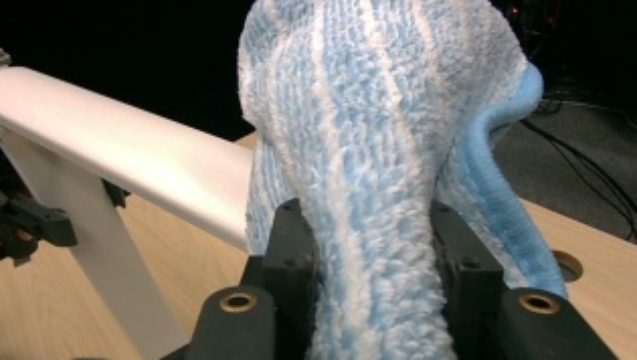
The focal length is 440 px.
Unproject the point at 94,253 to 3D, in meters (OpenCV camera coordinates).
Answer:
(-0.157, 0.052, 0.306)

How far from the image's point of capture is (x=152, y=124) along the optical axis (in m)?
0.19

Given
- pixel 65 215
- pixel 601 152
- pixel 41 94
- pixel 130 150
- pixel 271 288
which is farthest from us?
pixel 601 152

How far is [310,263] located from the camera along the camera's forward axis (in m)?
0.08

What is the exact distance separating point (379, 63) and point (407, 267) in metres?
0.05

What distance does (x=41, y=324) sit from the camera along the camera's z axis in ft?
1.65

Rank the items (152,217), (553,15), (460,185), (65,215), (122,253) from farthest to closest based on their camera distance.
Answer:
(553,15)
(152,217)
(122,253)
(65,215)
(460,185)

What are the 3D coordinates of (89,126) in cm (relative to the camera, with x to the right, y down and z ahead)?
(-10.2, -2.4, 19.8)

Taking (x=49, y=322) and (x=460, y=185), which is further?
(x=49, y=322)

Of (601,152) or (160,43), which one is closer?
(160,43)

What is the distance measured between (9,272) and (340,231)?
0.67m

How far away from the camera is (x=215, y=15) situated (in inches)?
55.49

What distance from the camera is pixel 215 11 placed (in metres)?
1.41

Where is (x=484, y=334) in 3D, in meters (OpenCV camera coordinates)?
(0.028, 0.027, 0.073)

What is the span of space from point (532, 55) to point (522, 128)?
36.3 cm

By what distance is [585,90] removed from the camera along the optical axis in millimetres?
1987

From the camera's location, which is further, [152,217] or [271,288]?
[152,217]

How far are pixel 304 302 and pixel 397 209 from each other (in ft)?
0.08

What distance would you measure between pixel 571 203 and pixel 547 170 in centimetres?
19.7

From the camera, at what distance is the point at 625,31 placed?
175.1 cm

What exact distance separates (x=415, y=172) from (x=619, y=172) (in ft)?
6.01

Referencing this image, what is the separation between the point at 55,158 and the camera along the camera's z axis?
25.6 cm

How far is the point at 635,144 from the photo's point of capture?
169.7 cm
